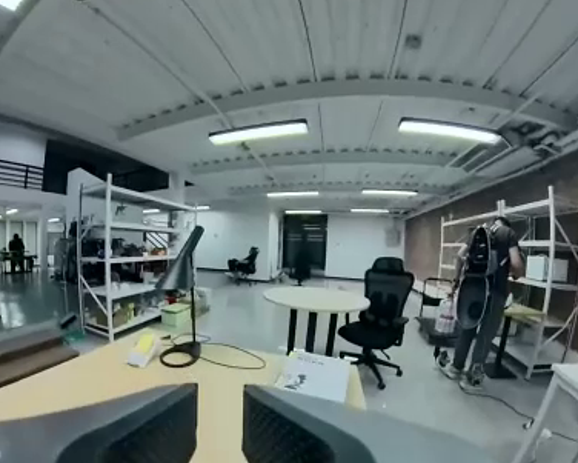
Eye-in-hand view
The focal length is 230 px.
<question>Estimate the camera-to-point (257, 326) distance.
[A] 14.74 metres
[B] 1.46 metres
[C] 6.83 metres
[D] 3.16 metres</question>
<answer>D</answer>
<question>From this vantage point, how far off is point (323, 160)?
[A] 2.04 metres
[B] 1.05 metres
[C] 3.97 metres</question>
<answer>C</answer>
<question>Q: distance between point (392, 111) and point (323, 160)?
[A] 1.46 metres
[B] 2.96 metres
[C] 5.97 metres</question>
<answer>A</answer>
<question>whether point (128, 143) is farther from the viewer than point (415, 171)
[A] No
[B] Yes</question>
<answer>A</answer>
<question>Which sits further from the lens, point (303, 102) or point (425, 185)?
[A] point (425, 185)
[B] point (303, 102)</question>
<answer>A</answer>
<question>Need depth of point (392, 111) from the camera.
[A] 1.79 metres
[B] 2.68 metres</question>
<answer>B</answer>
